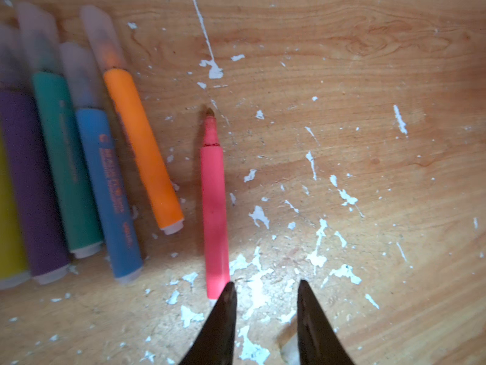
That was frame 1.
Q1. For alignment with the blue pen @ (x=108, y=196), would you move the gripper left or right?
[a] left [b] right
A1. [a] left

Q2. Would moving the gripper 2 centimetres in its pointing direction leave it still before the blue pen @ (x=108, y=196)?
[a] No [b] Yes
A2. [b] Yes

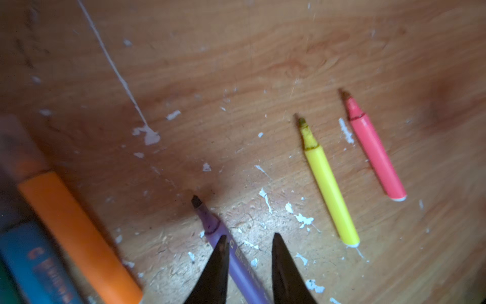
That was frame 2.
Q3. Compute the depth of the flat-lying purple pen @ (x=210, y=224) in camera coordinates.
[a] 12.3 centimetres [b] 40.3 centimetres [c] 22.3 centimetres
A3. [a] 12.3 centimetres

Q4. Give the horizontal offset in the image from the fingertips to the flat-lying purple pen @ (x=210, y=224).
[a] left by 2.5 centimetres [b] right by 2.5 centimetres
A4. [a] left by 2.5 centimetres

